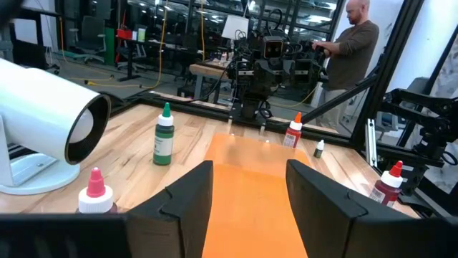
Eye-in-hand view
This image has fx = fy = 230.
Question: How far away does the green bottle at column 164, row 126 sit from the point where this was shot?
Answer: 0.422 m

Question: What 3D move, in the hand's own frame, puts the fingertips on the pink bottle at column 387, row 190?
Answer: Right: 0.240 m / down: 0.159 m / forward: 0.218 m

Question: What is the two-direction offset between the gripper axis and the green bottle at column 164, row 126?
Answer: Left: 0.131 m / down: 0.080 m

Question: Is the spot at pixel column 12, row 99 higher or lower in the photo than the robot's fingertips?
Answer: Higher

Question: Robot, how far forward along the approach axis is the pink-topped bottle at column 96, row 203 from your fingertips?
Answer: 0.071 m

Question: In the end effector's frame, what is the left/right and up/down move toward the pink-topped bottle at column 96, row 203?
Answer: Left: 0.128 m / down: 0.072 m

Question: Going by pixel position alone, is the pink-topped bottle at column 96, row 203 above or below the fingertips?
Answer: Below

